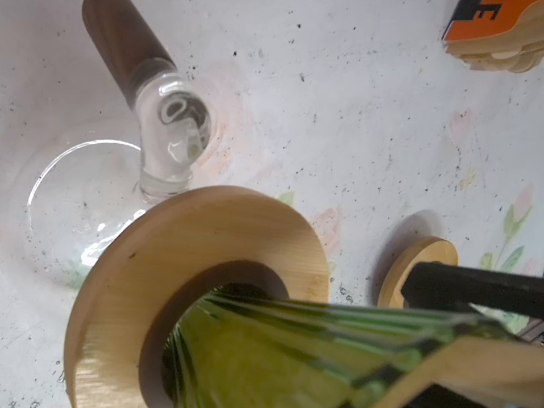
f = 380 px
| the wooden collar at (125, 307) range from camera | 0.099m |
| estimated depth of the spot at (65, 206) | 0.194m |
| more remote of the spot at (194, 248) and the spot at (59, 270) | the spot at (59, 270) |
